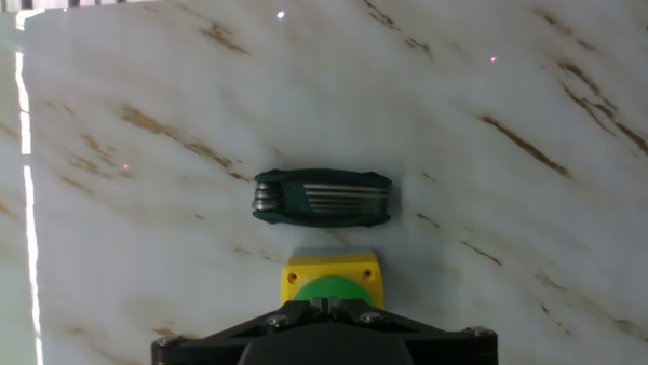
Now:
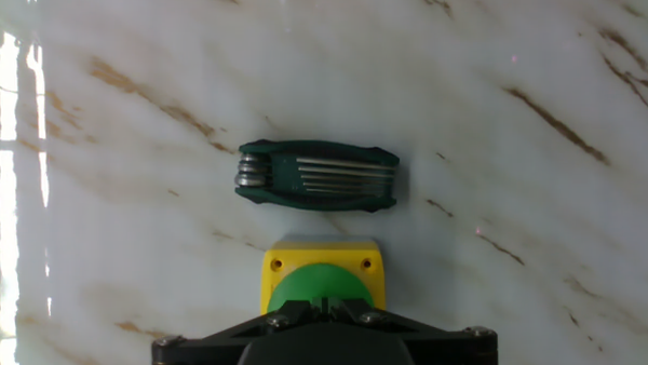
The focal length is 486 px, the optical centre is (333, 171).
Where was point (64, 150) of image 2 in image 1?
[101, 184]
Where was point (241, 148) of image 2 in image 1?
[256, 178]
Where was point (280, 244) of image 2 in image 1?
[294, 259]
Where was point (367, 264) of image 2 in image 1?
[368, 273]
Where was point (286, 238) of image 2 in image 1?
[298, 251]
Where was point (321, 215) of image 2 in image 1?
[326, 231]
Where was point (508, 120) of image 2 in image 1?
[483, 143]
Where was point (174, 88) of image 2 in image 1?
[195, 126]
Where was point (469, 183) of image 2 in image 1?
[451, 198]
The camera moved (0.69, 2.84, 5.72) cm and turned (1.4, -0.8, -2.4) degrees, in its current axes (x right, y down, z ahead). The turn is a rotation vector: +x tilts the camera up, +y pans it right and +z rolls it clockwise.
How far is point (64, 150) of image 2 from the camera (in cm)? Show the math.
Same point in image 1: (101, 184)
Lens distortion: small
Corrected for the turn = (101, 184) rotated by (-1.4, 0.8, 2.4) degrees = (109, 186)
Disparity in x = 109 - 64 = 45 px
Pixels from centre = 109 - 333 = -224 px
Depth = (focal length * move right - pixels from centre * move ahead) / disparity = (486 * 0.69 - (-224) * 5.72) / 45 = (335.34 - (-1281.28)) / 45 = 1616.62 / 45 = 35.9 cm
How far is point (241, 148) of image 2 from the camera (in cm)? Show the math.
Same point in image 1: (256, 178)
Lens distortion: small
Corrected for the turn = (256, 178) rotated by (-1.4, 0.8, 2.4) degrees = (262, 187)
Disparity in y = 187 - 148 = 39 px
Pixels from centre = 187 - 171 = 16 px
Depth = (focal length * move down - pixels from centre * move ahead) / disparity = (486 * 2.84 - 16 * 5.72) / 39 = (1380.24 - 91.52) / 39 = 1288.72 / 39 = 33.0 cm
